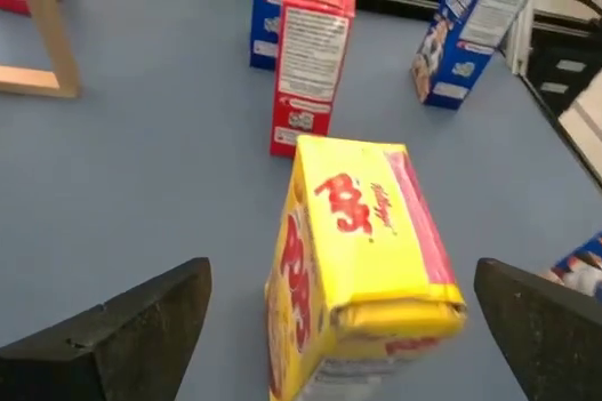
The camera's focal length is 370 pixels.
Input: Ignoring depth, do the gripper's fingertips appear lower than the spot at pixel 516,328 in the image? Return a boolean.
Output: False.
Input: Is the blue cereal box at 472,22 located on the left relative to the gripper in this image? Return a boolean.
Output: False
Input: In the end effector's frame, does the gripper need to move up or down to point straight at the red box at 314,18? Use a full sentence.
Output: For pointing at the red box at 314,18, the required vertical shift in gripper coordinates is up.
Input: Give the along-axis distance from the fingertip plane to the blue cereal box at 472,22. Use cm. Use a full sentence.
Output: Moving straight along its axis, the tool tip reaches the level of the blue cereal box at 472,22 after 25.4 cm.
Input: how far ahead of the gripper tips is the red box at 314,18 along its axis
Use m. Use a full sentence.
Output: To be level with the red box at 314,18, the gripper must still advance 0.133 m.
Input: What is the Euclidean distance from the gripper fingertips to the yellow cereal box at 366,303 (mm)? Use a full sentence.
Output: Measured from the fingertips, the yellow cereal box at 366,303 is 17 mm away.
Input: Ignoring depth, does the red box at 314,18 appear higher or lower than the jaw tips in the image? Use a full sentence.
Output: The red box at 314,18 is higher in the image.
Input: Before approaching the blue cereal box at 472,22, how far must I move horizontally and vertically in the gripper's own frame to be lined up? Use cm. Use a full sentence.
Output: The alignment correction needed for the blue cereal box at 472,22 in the end effector's frame is 12.7 cm right and 9.9 cm up.
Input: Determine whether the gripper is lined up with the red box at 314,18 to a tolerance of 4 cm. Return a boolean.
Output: False
